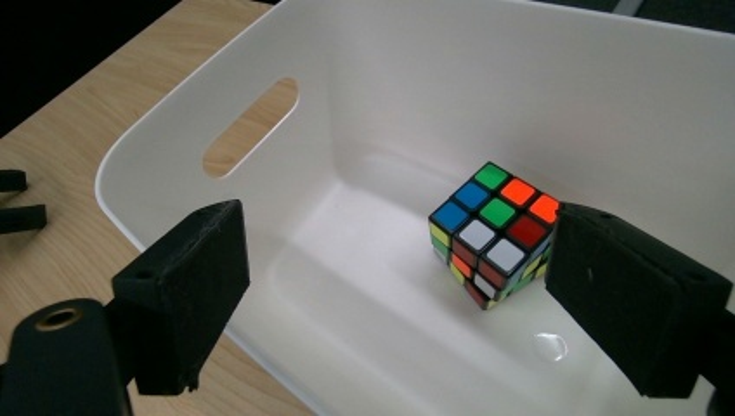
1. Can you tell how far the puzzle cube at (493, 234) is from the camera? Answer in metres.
Approximately 0.210 metres.
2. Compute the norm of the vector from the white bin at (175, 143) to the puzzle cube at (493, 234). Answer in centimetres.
Best guess: 17.9 centimetres.
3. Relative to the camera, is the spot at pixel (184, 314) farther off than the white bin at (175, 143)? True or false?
False.
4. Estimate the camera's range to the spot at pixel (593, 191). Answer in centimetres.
Roughly 22.4 centimetres from the viewpoint.
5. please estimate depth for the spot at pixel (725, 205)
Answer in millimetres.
Its depth is about 175 millimetres.
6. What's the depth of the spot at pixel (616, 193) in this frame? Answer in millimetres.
215 millimetres.
